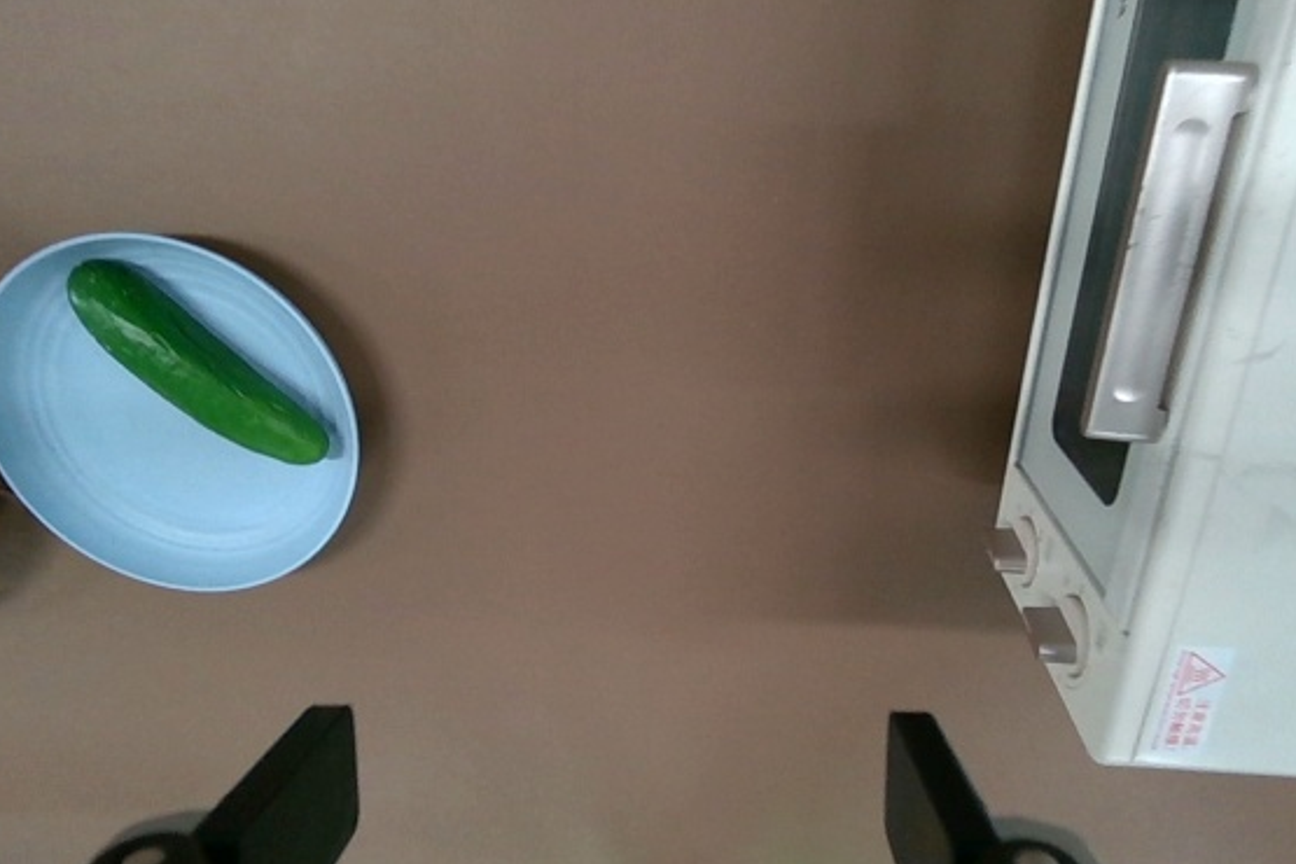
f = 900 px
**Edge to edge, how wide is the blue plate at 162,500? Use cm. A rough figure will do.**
23

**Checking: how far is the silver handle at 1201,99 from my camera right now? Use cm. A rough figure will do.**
29

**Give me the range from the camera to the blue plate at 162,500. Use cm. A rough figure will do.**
57

